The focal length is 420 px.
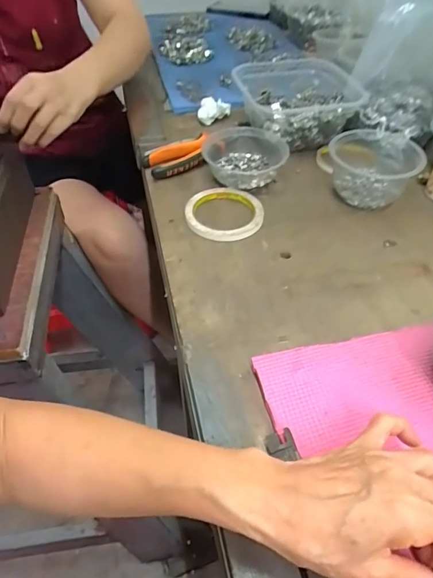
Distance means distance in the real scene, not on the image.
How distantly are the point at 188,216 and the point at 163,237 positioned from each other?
0.04 m

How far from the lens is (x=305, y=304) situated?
44.4cm

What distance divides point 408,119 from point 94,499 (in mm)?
635

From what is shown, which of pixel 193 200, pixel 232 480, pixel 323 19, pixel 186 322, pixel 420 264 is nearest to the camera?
pixel 232 480

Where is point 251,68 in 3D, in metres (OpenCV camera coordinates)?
(0.055, -0.349, 0.672)

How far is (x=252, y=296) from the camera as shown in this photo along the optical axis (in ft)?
1.47

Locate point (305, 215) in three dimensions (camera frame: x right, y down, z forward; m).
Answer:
(0.116, -0.096, 0.553)

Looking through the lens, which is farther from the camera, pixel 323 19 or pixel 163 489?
pixel 323 19

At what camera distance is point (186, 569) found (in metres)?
0.88

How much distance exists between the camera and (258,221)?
0.52 meters

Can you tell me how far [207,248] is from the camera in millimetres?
497

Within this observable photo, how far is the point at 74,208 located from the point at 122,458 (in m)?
0.52

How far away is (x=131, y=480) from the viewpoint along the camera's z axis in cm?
27.2

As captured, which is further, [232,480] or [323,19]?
[323,19]

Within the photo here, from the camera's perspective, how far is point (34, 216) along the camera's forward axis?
23.40 inches

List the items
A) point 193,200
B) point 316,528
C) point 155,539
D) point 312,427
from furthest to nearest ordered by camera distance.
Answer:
point 155,539
point 193,200
point 312,427
point 316,528

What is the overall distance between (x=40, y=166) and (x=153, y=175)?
37.0 cm

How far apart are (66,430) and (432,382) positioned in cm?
30.1

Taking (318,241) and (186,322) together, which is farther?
(318,241)

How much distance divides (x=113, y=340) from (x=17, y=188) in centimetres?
42.2

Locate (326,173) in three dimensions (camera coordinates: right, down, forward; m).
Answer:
(0.157, -0.164, 0.606)

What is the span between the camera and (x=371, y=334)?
407 millimetres

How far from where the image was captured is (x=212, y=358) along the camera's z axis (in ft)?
1.30
